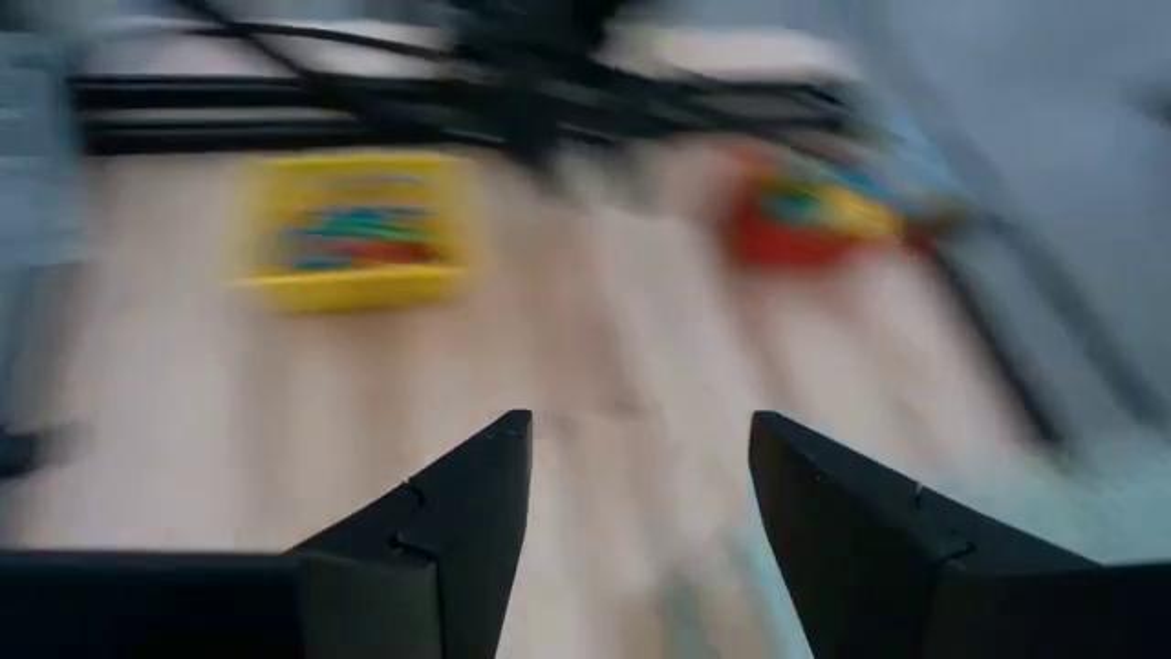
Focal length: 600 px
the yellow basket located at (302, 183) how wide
0.151 m
